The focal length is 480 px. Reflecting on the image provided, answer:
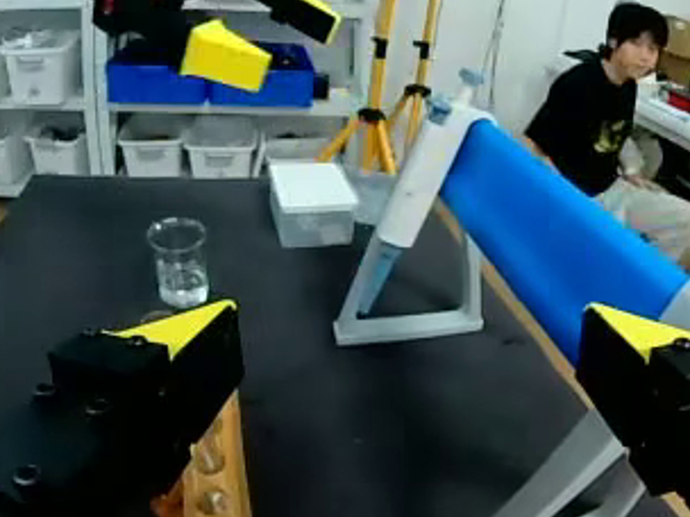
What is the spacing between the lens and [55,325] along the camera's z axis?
46.3cm

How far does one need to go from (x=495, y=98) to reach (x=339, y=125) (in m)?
0.98

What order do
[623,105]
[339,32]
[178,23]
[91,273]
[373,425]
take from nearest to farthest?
[178,23], [373,425], [91,273], [623,105], [339,32]

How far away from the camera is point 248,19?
2119 mm

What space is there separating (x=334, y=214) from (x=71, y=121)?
1966 mm

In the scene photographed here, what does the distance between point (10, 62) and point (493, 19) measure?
7.971 feet

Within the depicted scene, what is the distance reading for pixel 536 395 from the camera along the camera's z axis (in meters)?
0.45

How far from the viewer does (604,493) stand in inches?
13.48

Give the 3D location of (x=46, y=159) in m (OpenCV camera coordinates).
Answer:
(-1.345, -0.344, 1.812)

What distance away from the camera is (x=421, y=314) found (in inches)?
21.79

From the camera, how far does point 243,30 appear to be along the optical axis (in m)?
2.15

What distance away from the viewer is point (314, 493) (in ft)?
1.17

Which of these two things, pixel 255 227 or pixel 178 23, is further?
pixel 255 227

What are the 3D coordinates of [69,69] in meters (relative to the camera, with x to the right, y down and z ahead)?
(-1.146, -0.674, 1.598)

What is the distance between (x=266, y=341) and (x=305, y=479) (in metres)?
0.17

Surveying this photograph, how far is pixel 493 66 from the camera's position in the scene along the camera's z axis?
2465 mm

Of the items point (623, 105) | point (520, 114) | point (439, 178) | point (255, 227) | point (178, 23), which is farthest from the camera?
point (520, 114)

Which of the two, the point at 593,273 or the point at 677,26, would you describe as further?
the point at 677,26

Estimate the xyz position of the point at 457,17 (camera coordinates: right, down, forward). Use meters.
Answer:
(0.587, -1.279, 2.267)

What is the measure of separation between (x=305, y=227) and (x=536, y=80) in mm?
2493

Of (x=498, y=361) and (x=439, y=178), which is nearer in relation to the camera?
(x=439, y=178)

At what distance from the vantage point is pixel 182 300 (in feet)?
1.70

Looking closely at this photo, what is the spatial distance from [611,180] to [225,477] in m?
1.64
